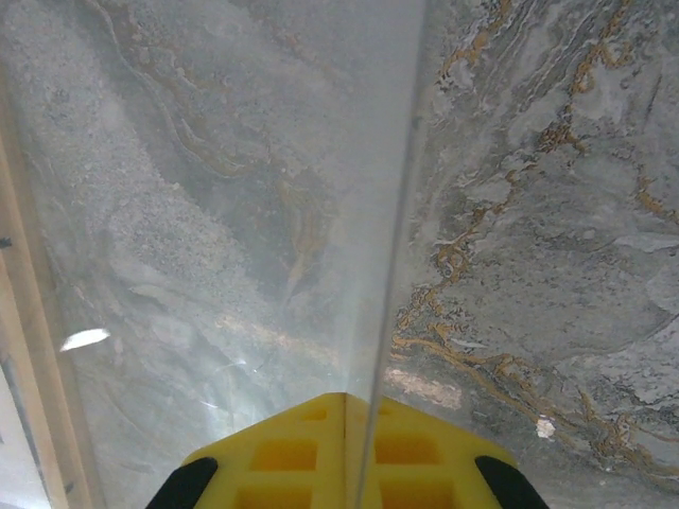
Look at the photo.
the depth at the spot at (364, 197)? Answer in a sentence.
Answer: Its depth is about 13.5 centimetres.
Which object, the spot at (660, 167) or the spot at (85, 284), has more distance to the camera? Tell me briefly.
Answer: The spot at (85, 284), by depth.
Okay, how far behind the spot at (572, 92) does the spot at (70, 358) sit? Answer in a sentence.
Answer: Depth difference is 10.4 centimetres.
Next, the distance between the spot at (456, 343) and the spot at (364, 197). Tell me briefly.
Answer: Straight line: 5.7 centimetres.
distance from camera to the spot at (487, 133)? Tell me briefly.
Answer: Somewhere near 11.7 centimetres.
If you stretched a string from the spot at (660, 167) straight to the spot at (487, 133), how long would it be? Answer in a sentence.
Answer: They're about 4.4 centimetres apart.
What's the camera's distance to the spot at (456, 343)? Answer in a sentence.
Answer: It's about 13.6 centimetres away.
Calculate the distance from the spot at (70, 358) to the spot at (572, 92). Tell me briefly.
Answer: About 24.6 centimetres, straight-line.
